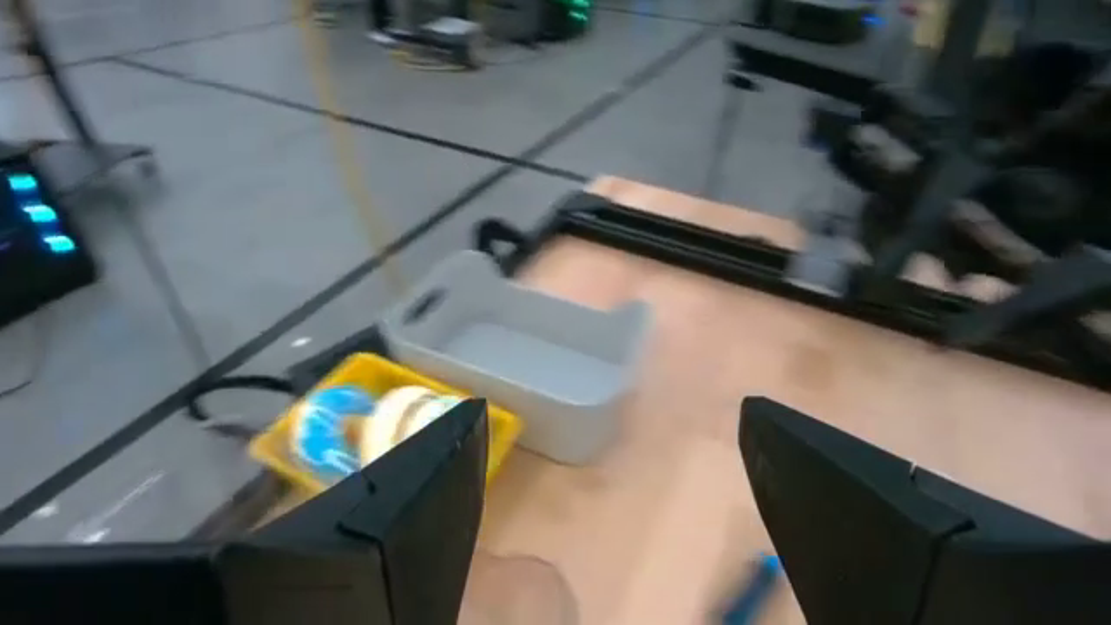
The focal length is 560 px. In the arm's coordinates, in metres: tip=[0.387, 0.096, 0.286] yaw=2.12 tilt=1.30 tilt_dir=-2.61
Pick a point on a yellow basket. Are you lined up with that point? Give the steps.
Yellow basket: at (368, 372)
Spot straight below the gripper: below the picture
Offset right in the picture: about -0.153 m
Offset up in the picture: about 0.261 m
Picture right, in the arm's axes = (cos(yaw), sin(yaw)) = (cos(2.12), sin(2.12)) = (-0.522, 0.853)
Picture up, in the arm's axes = (-sin(yaw), cos(yaw)) = (-0.853, -0.522)
Move = offset right * picture right + offset up * picture up = -0.153 * (-0.522, 0.853) + 0.261 * (-0.853, -0.522) = (-0.143, -0.267) m
New position = tip + move = (0.387, 0.096) + (-0.143, -0.267) = (0.244, -0.171) m
Length of the move = sqrt((-0.143)^2 + (-0.267)^2) = 0.303 m
Lined up (within 0.02 m)? 0.303 >= 0.02, so no
